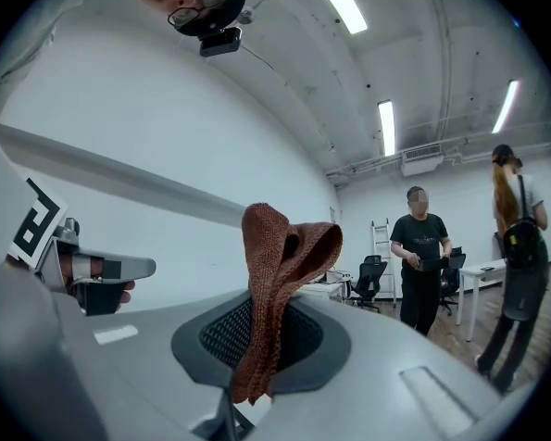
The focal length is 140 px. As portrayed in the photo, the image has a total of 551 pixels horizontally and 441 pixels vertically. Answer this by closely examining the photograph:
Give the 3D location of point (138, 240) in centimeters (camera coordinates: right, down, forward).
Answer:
(-80.5, 11.6, 61.0)

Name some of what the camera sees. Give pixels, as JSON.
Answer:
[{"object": "cloth", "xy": [281, 276]}]

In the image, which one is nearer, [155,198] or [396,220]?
[155,198]

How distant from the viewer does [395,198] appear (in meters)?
2.75

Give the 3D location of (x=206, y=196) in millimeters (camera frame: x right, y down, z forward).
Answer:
(-503, -176, 955)

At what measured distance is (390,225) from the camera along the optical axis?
2.73 metres

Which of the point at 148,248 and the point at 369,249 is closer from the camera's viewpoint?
the point at 148,248

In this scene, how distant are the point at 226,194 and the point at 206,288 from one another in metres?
0.72

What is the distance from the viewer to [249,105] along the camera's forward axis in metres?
1.46

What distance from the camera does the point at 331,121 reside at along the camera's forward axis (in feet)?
6.76

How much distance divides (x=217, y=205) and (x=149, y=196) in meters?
0.52

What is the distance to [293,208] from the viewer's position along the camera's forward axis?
173.6 cm

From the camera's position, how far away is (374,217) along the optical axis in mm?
3001

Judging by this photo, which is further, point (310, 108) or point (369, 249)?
point (369, 249)

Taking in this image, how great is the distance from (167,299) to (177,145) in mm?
1016

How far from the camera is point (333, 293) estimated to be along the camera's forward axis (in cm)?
133.9

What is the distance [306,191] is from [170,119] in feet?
6.29

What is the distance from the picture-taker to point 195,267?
0.87 m
